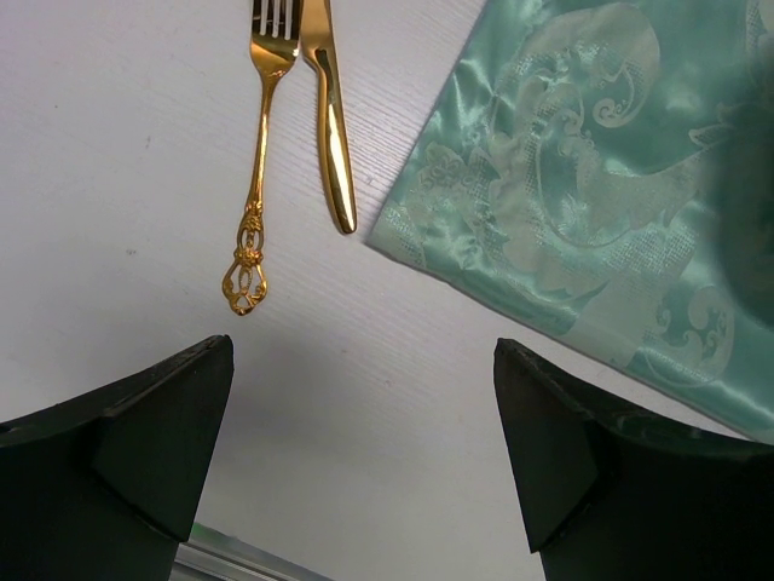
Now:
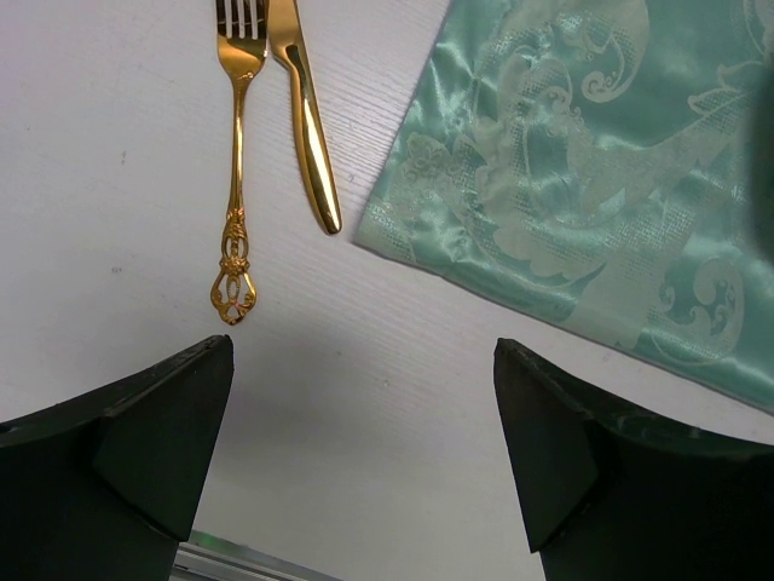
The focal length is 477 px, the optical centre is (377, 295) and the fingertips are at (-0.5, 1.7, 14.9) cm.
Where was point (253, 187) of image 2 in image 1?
[273, 181]
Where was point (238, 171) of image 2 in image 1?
[260, 165]
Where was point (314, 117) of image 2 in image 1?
[338, 120]
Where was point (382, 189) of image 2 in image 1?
[399, 194]
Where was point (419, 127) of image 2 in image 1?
[438, 137]
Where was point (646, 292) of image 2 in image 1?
[644, 313]
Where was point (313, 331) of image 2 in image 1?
[320, 327]
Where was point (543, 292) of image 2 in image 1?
[546, 305]
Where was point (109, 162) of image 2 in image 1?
[133, 146]
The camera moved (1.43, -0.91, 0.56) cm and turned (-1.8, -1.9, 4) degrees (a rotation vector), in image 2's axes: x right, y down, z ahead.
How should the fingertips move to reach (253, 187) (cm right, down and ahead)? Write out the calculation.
Match in image 1: (273, 181)
Lens distortion: small
Without the rotation = (273, 181) rotated by (1.8, 1.9, -4) degrees = (281, 173)
Disparity in x = 281 - 253 = 28 px
Pixels from centre = 281 - 377 = -96 px
Depth = (focal length * move right - pixels from centre * move ahead) / disparity = (477 * 1.43 - (-96) * 0.56) / 28 = (682.11 - (-53.76)) / 28 = 735.87 / 28 = 26.3 cm
Right of the camera = (x - centre x) * depth / focal length = (253 - 377) * 26.3 / 477 = -6.8 cm
Down from the camera = (y - centre y) * depth / focal length = (187 - 295) * 26.3 / 477 = -6.0 cm
From the fingertips = (right, down, depth) - fingertips = (-6.8, -6.0, 26.3) - (-0.5, 1.7, 14.9) = (-6.3, -7.7, 11.4) cm
Would the fingertips close on that exact spot? no
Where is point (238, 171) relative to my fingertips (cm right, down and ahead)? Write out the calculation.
Match in image 1: (260, 165)
Lens distortion: small
Without the rotation = (260, 165) rotated by (1.8, 1.9, -4) degrees = (266, 158)
Disparity in x = 266 - 238 = 28 px
Pixels from centre = 266 - 377 = -111 px
Depth = (focal length * move right - pixels from centre * move ahead) / disparity = (477 * 1.43 - (-111) * 0.56) / 28 = (682.11 - (-62.16)) / 28 = 744.27 / 28 = 26.6 cm
Right of the camera = (x - centre x) * depth / focal length = (238 - 377) * 26.6 / 477 = -7.8 cm
Down from the camera = (y - centre y) * depth / focal length = (171 - 295) * 26.6 / 477 = -6.9 cm
From the fingertips = (right, down, depth) - fingertips = (-7.8, -6.9, 26.6) - (-0.5, 1.7, 14.9) = (-7.3, -8.6, 11.7) cm
Would the fingertips close on that exact spot? no
